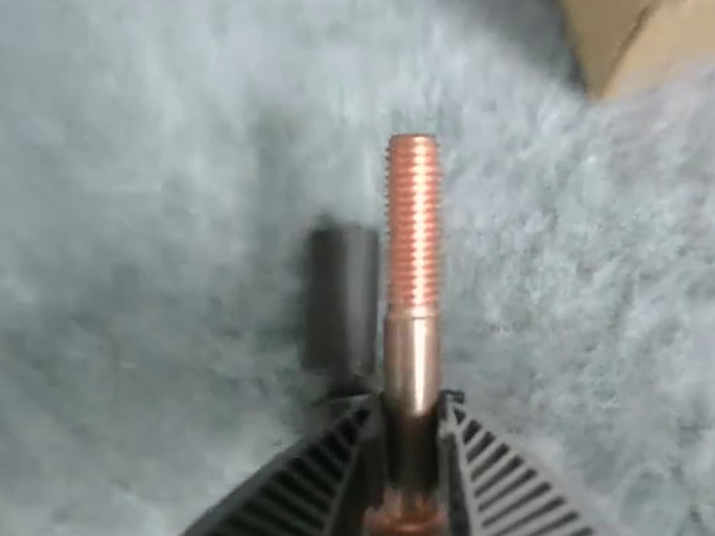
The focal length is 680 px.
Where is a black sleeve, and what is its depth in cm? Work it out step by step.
Pixel: (342, 298)
Edges: (339, 393), (343, 223)
Size in pixels = √((343 - 339)² + (393 - 223)²) = 170 px
Actual size ≈ 4.3 cm
Distance = focal length × actual size / size in pixels = 680 × 4.3 / 170 = 17.2 cm
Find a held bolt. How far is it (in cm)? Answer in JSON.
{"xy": [413, 240], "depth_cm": 12.4}
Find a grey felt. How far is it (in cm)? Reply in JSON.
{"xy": [127, 134], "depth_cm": 17.9}
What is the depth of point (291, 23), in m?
0.176
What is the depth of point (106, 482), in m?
0.176
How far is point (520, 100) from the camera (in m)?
0.171
